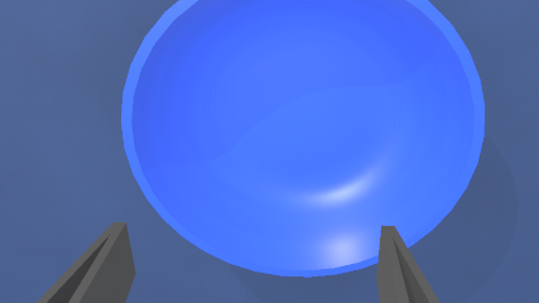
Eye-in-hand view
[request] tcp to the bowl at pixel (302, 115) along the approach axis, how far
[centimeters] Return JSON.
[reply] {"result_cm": 7.2}
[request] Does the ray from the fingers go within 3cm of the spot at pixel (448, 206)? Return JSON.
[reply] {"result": false}
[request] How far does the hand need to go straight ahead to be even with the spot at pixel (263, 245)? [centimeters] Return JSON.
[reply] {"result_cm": 5.9}
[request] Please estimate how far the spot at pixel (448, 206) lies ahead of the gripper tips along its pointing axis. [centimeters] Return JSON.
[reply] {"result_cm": 5.3}
